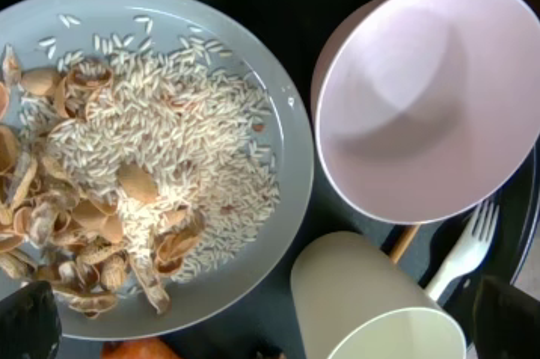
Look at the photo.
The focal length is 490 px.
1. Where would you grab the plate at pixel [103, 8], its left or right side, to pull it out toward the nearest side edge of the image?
left
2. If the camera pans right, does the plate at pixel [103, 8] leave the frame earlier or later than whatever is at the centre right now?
earlier
